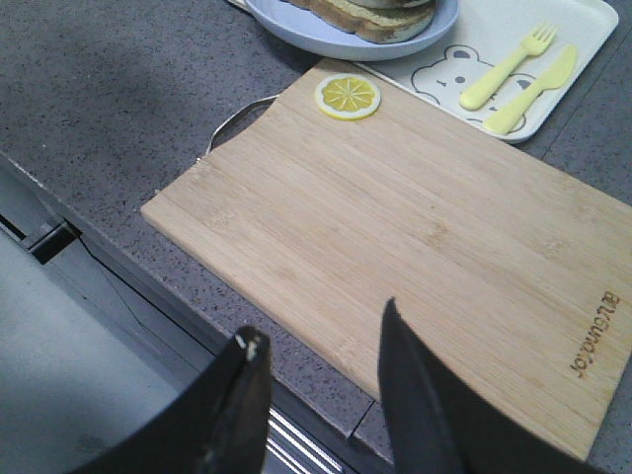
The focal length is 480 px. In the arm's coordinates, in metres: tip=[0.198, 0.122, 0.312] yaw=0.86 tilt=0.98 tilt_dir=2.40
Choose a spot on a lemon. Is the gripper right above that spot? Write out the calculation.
Lemon: pixel (346, 96)
Where the gripper would land: below the image
Error right in the image ≈ 0.033 m
Error up in the image ≈ 0.304 m
Image right, in the arm's axes = (cos(yaw), sin(yaw)) = (cos(0.86), sin(0.86)) = (0.652, 0.758)
Image up, in the arm's axes = (-sin(yaw), cos(yaw)) = (-0.758, 0.652)
Move = error right × image right + error up × image up = 0.033 × (0.652, 0.758) + 0.304 × (-0.758, 0.652) = (-0.209, 0.223) m
New position = tip + move = (0.198, 0.122) + (-0.209, 0.223) = (-0.011, 0.345) m
Length of the move = √((-0.209)² + 0.223²) = 0.306 m
Lined up (within 0.02 m)? 0.306 ≥ 0.02, so no
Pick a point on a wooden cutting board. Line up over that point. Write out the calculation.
Wooden cutting board: pixel (326, 217)
Where the gripper would land: below the image
Error right in the image ≈ 0.012 m
Error up in the image ≈ 0.176 m
Image right, in the arm's axes = (cos(yaw), sin(yaw)) = (cos(0.86), sin(0.86)) = (0.652, 0.758)
Image up, in the arm's axes = (-sin(yaw), cos(yaw)) = (-0.758, 0.652)
Move = error right × image right + error up × image up = 0.012 × (0.652, 0.758) + 0.176 × (-0.758, 0.652) = (-0.126, 0.124) m
New position = tip + move = (0.198, 0.122) + (-0.126, 0.124) = (0.072, 0.246) m
Length of the move = √((-0.126)² + 0.124²) = 0.177 m
Lined up to begin with (within 0.02 m)? 0.177 ≥ 0.02, so no
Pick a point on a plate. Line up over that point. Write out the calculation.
Plate: pixel (288, 22)
Where the gripper would land: below the image
Error right in the image ≈ -0.019 m
Error up in the image ≈ 0.404 m
Image right, in the arm's axes = (cos(yaw), sin(yaw)) = (cos(0.86), sin(0.86)) = (0.652, 0.758)
Image up, in the arm's axes = (-sin(yaw), cos(yaw)) = (-0.758, 0.652)
Move = error right × image right + error up × image up = -0.019 × (0.652, 0.758) + 0.404 × (-0.758, 0.652) = (-0.319, 0.249) m
New position = tip + move = (0.198, 0.122) + (-0.319, 0.249) = (-0.121, 0.371) m
Length of the move = √((-0.319)² + 0.249²) = 0.405 m
Lined up to begin with (within 0.02 m)? 0.405 ≥ 0.02, so no
